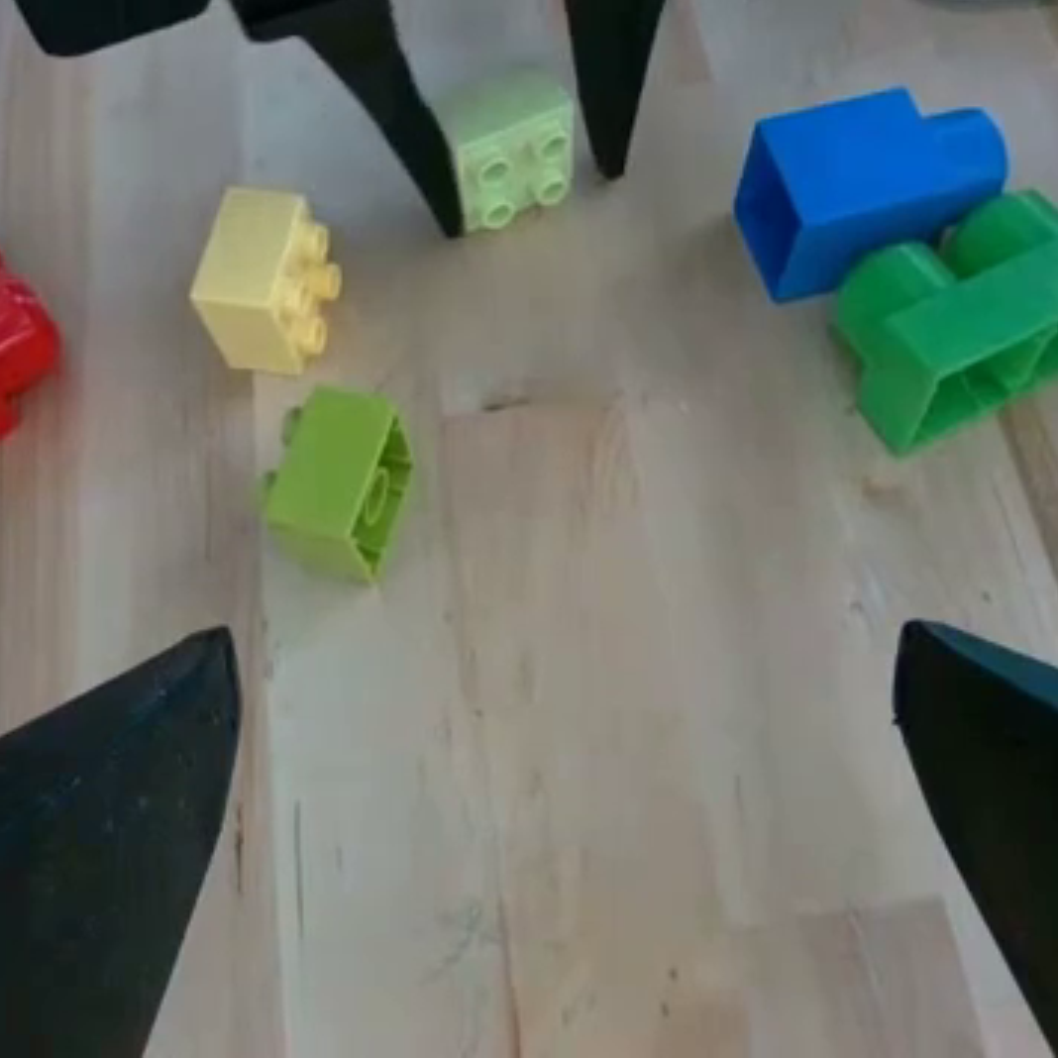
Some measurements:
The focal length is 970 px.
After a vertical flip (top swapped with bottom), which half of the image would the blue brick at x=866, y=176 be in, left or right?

right

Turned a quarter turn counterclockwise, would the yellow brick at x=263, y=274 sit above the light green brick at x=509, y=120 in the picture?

no

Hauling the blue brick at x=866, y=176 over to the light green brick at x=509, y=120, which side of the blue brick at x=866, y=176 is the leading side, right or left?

left

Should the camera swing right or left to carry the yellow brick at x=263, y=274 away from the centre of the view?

right

